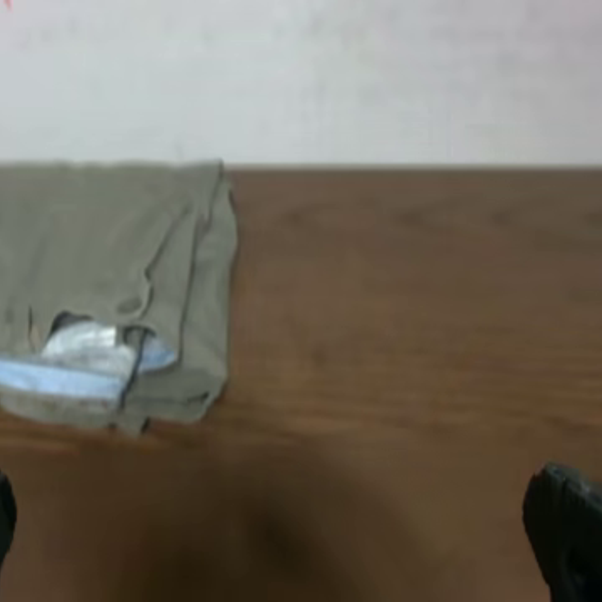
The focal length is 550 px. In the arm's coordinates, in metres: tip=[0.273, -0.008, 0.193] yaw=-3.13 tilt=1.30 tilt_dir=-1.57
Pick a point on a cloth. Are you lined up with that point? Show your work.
Cloth: pixel (35, 290)
Spot straight below the gripper: below the image
Error right in the image ≈ -0.165 m
Error up in the image ≈ 0.251 m
Image right, in the arm's axes = (cos(yaw), sin(yaw)) = (cos(-3.13), sin(-3.13)) = (-1.000, -0.012)
Image up, in the arm's axes = (-sin(yaw), cos(yaw)) = (0.012, -1.000)
Move = error right × image right + error up × image up = -0.165 × (-1.000, -0.012) + 0.251 × (0.012, -1.000) = (0.168, -0.249) m
Goal = tip + move = (0.273, -0.008) + (0.168, -0.249) = (0.441, -0.257) m
Length of the move = √(0.168² + (-0.249)²) = 0.300 m
Lined up (within 0.02 m)? 0.300 ≥ 0.02, so no
